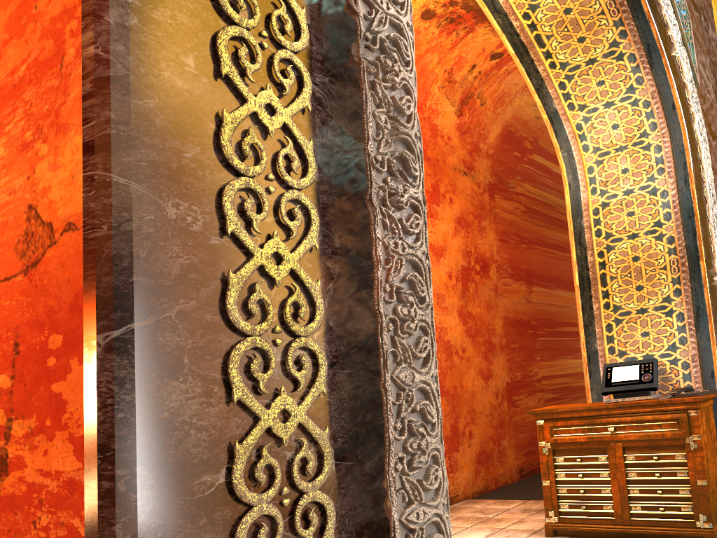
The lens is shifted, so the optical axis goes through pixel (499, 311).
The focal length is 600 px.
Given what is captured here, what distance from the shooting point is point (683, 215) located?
15.9 feet

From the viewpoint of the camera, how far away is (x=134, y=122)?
110 centimetres

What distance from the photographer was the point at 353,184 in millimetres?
1557

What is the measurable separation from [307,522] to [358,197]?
80cm

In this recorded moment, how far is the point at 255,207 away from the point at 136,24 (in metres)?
0.39

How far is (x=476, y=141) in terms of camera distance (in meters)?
8.04

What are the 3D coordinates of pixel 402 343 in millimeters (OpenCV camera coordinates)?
(-245, 78, 1471)

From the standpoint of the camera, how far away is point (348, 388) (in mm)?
1446

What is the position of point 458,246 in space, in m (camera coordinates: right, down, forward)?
(-0.57, -0.81, 7.49)

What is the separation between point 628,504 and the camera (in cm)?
455

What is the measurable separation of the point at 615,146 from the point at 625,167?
0.68ft

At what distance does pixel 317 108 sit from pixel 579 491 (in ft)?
13.1

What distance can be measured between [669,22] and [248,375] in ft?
14.2

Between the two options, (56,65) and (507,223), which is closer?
(56,65)

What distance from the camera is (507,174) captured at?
28.8 feet

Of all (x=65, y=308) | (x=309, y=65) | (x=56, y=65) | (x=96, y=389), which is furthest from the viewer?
(x=309, y=65)

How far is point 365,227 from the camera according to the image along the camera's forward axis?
61.9 inches

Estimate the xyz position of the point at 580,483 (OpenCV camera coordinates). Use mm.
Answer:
(657, 1379, 4806)

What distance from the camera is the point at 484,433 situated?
7.41 meters

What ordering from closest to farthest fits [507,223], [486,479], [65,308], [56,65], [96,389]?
[96,389], [65,308], [56,65], [486,479], [507,223]

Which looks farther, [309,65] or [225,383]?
[309,65]

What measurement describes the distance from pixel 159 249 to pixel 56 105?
1.17 feet

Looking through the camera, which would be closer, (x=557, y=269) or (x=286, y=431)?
(x=286, y=431)
